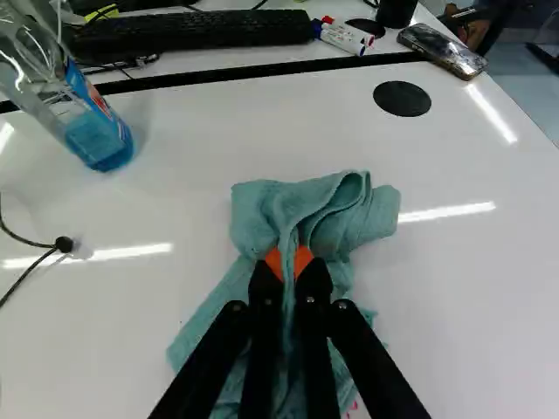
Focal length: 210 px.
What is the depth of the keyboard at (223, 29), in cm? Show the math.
Physical size ~ 45.6 cm
Edge pixels: (67, 44), (312, 21)
Apparent size = sqrt((312 - 67)**2 + (44 - 21)**2) = 246 px
Depth = focal length * physical size / apparent size = 210 * 45.6 / 246 = 38.9 cm
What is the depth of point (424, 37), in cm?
39.0
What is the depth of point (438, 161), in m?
0.276
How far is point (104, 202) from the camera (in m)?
0.250
